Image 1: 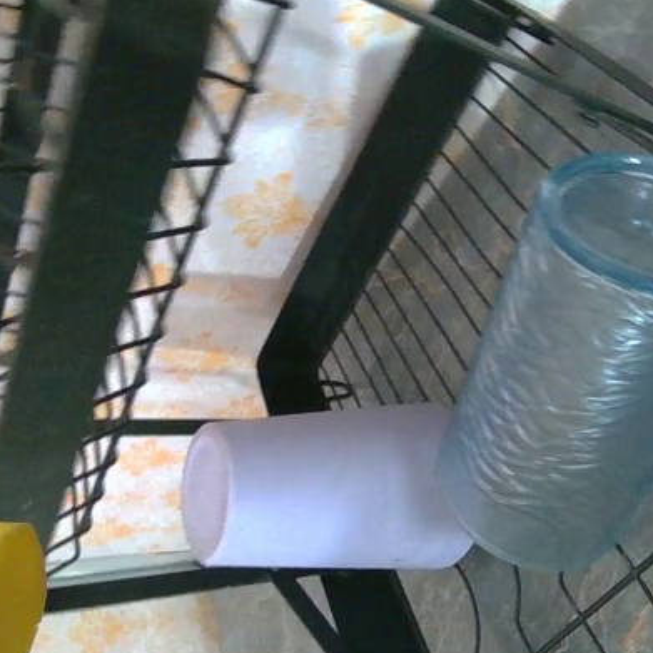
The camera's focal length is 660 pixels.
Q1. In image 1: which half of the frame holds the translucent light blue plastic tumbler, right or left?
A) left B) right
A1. B)

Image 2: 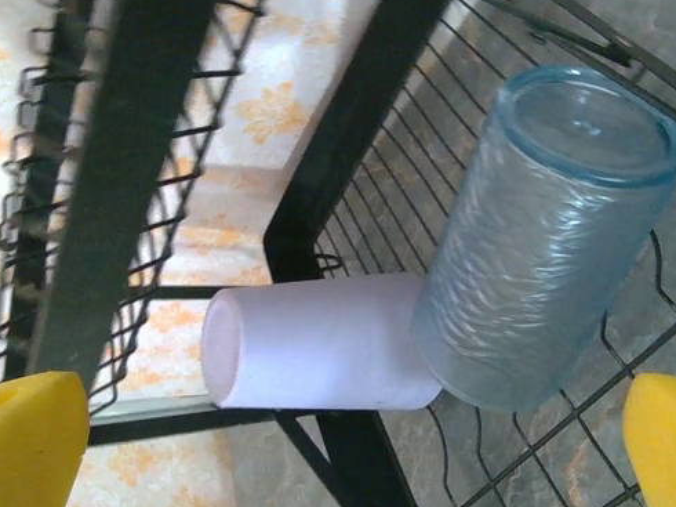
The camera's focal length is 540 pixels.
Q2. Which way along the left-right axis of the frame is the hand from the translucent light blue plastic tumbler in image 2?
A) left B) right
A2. A)

